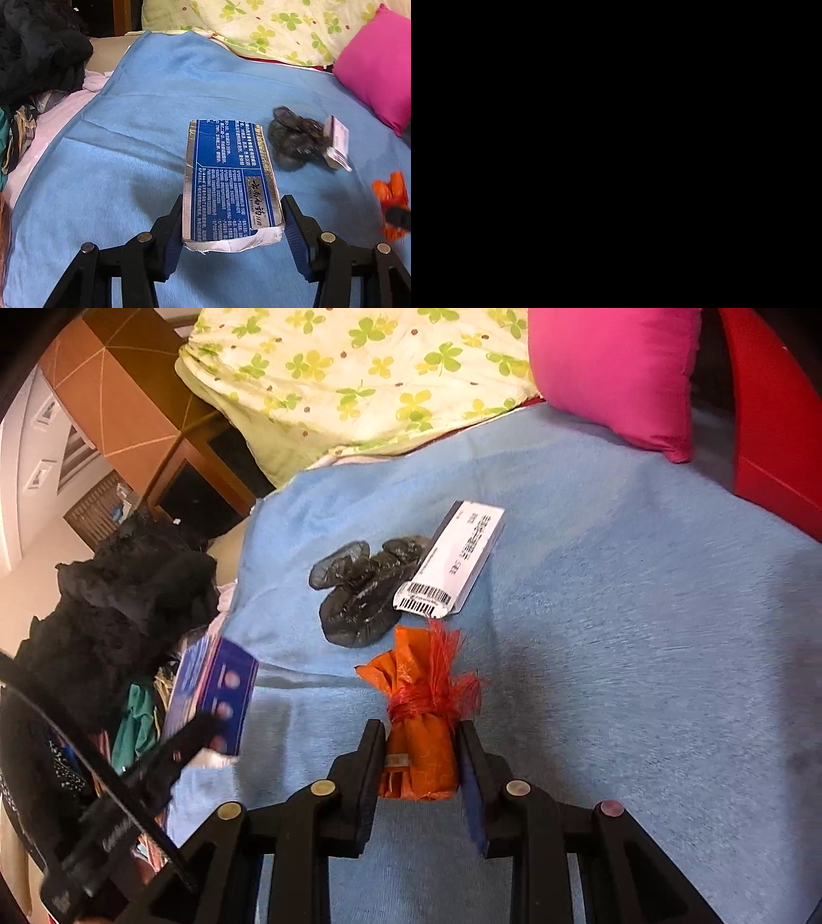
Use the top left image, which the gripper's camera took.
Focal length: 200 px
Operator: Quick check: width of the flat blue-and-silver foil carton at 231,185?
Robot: approximately 55 mm
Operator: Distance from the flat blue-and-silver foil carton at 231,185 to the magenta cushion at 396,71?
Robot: approximately 517 mm
